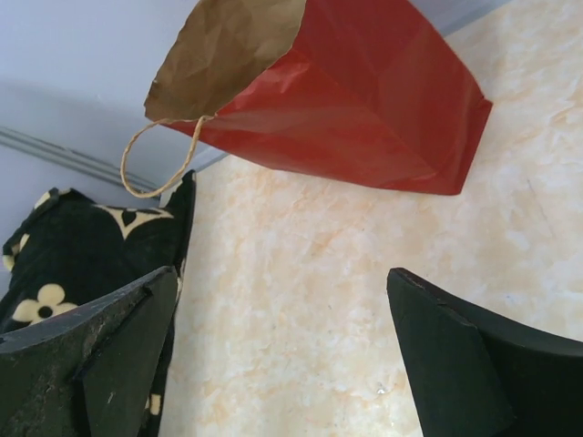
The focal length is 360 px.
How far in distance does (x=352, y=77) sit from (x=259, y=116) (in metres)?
0.087

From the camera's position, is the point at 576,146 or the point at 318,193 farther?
the point at 318,193

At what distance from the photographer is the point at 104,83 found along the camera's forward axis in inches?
25.60

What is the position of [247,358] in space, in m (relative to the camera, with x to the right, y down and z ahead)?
(-0.068, 0.210, 0.547)

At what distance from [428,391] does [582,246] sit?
28.8cm

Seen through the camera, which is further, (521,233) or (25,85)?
(25,85)

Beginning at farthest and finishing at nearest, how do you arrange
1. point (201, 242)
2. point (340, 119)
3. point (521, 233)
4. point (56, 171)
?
point (56, 171)
point (201, 242)
point (521, 233)
point (340, 119)

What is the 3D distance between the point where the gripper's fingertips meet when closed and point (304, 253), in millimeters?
381

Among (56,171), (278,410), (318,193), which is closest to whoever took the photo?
(278,410)

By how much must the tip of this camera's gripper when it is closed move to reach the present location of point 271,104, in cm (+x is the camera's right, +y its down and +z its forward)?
(-1.2, -11.5, 13.8)

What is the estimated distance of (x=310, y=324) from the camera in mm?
483

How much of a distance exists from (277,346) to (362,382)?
0.147 metres

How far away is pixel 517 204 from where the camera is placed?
1.139 ft

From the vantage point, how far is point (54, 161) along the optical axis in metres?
0.852

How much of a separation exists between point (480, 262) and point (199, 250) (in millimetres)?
537

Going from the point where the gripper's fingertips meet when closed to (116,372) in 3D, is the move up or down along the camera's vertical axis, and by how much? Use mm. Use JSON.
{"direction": "down", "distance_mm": 21}

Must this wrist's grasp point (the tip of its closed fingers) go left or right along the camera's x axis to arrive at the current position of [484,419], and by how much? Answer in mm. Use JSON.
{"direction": "right", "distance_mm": 46}

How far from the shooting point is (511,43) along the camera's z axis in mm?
401

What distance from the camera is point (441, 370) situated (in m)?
0.099

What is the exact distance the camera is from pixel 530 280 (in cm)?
32.2

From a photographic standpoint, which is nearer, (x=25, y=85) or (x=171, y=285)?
(x=171, y=285)

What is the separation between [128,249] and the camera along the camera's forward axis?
703 mm

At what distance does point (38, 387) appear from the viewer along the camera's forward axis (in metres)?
0.066

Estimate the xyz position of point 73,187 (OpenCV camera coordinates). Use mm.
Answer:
(-539, -85, 873)

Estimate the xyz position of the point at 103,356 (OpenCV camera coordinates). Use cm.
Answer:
(-4.8, 3.4, 8.9)

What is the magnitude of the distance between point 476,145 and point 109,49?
56.7 centimetres

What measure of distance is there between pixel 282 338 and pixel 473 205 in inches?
12.05
